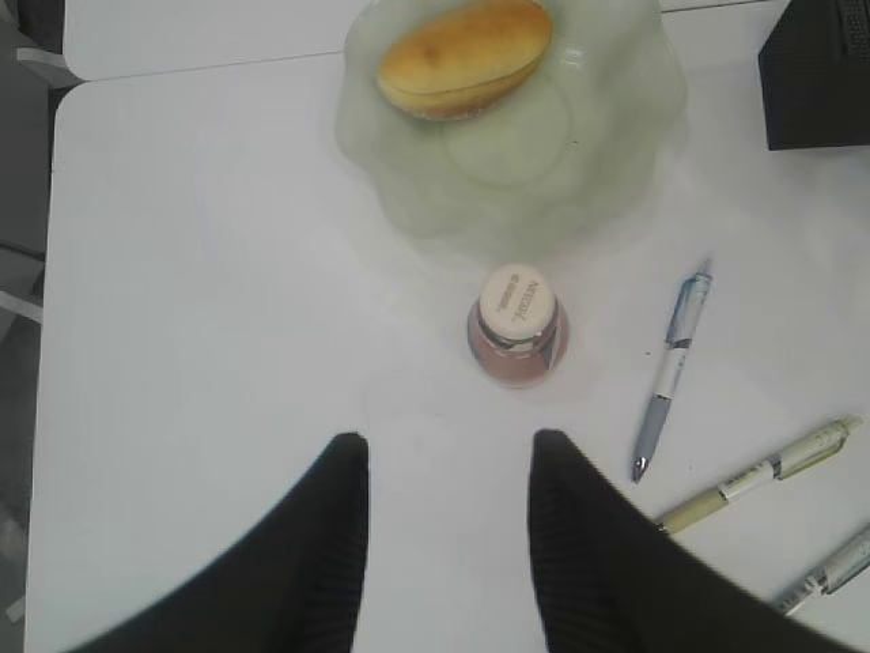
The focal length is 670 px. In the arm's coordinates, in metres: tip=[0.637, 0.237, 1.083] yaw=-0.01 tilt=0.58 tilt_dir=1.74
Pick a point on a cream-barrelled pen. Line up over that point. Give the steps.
Cream-barrelled pen: at (823, 442)
Where the gripper would land: (496, 452)
Gap right in the picture ≈ 0.193 m
Gap up in the picture ≈ 0.009 m
Picture right, in the arm's axes = (cos(yaw), sin(yaw)) = (cos(-0.01), sin(-0.01)) = (1.000, -0.010)
Picture up, in the arm's axes = (-sin(yaw), cos(yaw)) = (0.010, 1.000)
Move = gap right × picture right + gap up × picture up = 0.193 × (1.000, -0.010) + 0.009 × (0.010, 1.000) = (0.193, 0.007) m
Goal = tip + move = (0.637, 0.237) + (0.193, 0.007) = (0.830, 0.244) m
Length of the move = √(0.193² + 0.007²) = 0.193 m
Lined up before the move (within 0.02 m)? 0.193 ≥ 0.02, so no
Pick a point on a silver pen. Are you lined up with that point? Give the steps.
Silver pen: at (693, 293)
Where the gripper would land: (496, 452)
Gap right in the picture ≈ 0.125 m
Gap up in the picture ≈ 0.100 m
Picture right, in the arm's axes = (cos(yaw), sin(yaw)) = (cos(-0.01), sin(-0.01)) = (1.000, -0.010)
Picture up, in the arm's axes = (-sin(yaw), cos(yaw)) = (0.010, 1.000)
Move = gap right × picture right + gap up × picture up = 0.125 × (1.000, -0.010) + 0.100 × (0.010, 1.000) = (0.126, 0.099) m
Goal = tip + move = (0.637, 0.237) + (0.126, 0.099) = (0.763, 0.336) m
Length of the move = √(0.126² + 0.099²) = 0.160 m
Lined up (within 0.02 m)? 0.160 ≥ 0.02, so no
